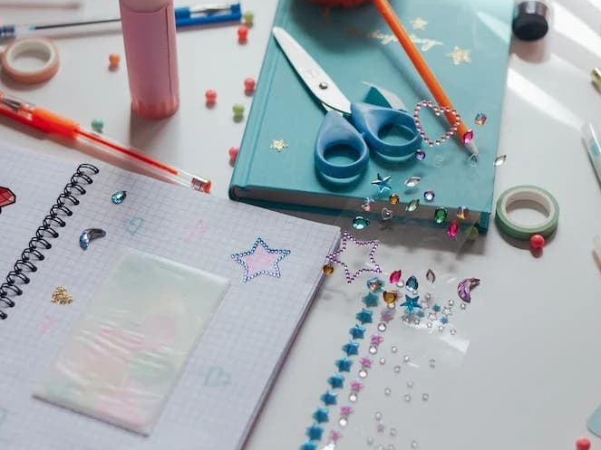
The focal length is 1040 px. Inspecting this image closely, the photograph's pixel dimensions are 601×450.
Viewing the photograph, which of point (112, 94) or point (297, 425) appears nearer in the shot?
point (297, 425)

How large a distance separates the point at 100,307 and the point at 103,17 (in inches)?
13.3

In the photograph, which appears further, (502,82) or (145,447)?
(502,82)

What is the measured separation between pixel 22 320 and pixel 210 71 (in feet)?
0.99

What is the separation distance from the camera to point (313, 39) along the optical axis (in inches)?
37.3

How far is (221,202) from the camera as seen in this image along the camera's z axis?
84 centimetres

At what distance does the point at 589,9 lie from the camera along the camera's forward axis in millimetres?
996

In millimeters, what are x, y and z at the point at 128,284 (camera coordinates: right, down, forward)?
(-129, 45, 786)

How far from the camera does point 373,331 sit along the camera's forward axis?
0.78 m

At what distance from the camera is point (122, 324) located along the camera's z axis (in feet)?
2.50

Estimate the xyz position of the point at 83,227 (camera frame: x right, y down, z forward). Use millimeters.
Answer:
(-170, 2, 824)

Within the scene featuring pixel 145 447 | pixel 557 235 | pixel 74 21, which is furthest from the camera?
pixel 74 21

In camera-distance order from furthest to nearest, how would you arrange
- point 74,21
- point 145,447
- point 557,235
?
point 74,21, point 557,235, point 145,447

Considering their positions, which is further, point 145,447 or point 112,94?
point 112,94

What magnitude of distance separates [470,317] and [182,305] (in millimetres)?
216

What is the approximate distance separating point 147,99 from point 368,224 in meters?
0.22

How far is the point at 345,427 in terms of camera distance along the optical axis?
73 cm

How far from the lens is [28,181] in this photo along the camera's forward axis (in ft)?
2.81

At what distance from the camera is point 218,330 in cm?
76

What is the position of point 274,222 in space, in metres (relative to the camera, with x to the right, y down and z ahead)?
(-0.02, 0.00, 0.83)

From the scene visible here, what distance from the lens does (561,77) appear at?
3.08ft

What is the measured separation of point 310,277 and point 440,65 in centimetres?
25

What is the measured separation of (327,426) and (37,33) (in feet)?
1.57
